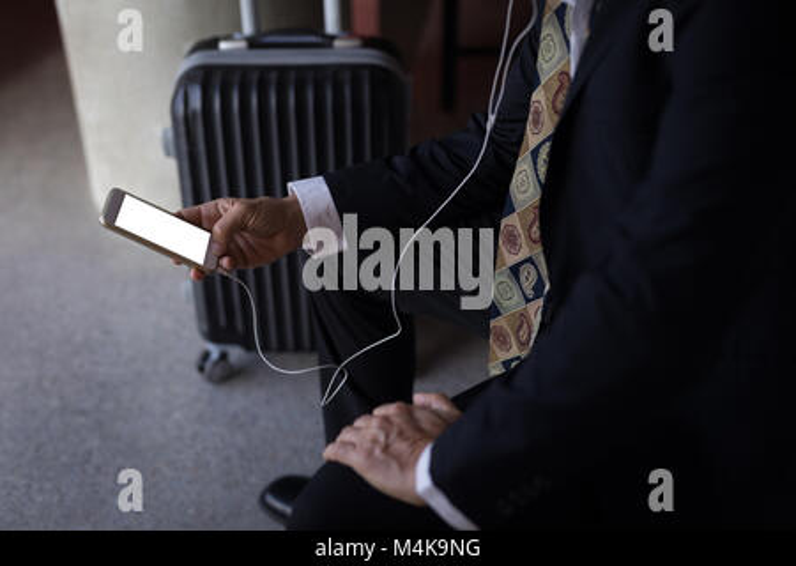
### Could a parallel gripper set to 0.2 metres close around the ribbed suitcase shell? True or false?
false

### Tell me the distance from the viewpoint to the ribbed suitcase shell. In m, please. No need to be exact. Just the number.
1.8

### What depth does the camera see the white smartphone at (m)? No need to be exact. Just the number.
1.4

### Need depth of the white shirt cuff located at (x=437, y=496) from the camera. In m, please. No need to be exact. Just the number.
1.2

